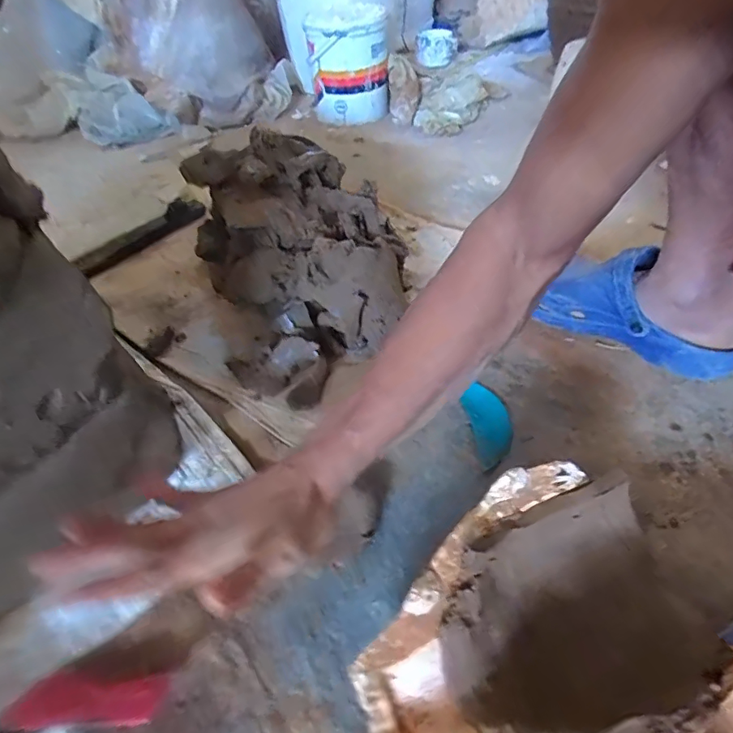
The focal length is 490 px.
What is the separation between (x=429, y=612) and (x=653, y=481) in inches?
10.69

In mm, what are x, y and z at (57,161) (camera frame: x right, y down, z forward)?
(-656, -434, 1032)

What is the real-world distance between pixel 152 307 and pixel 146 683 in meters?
0.465

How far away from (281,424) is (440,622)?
0.895ft

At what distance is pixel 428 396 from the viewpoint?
1.215 ft

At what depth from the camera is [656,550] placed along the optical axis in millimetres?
421

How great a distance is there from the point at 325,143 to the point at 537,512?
90.8 cm

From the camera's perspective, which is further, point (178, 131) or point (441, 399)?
point (178, 131)

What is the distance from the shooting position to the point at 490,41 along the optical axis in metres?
1.330

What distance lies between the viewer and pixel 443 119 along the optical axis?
1.006m

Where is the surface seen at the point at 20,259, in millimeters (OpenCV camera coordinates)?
(-202, -62, 284)

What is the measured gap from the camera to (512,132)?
1.016 meters

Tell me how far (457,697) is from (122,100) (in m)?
1.327

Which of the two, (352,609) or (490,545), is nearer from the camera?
(490,545)

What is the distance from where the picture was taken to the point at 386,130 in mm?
1039

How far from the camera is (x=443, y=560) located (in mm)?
351

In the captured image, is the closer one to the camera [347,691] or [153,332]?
[347,691]

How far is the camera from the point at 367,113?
107.8 cm

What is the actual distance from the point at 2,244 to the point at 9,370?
3.03 inches

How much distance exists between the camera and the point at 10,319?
0.932ft

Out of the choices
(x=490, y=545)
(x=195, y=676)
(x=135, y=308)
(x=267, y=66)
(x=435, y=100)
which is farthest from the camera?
(x=267, y=66)

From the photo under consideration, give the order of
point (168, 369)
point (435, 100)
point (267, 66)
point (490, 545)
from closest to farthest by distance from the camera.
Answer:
point (490, 545)
point (168, 369)
point (435, 100)
point (267, 66)

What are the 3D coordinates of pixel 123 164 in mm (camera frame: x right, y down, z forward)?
(-556, -463, 1115)
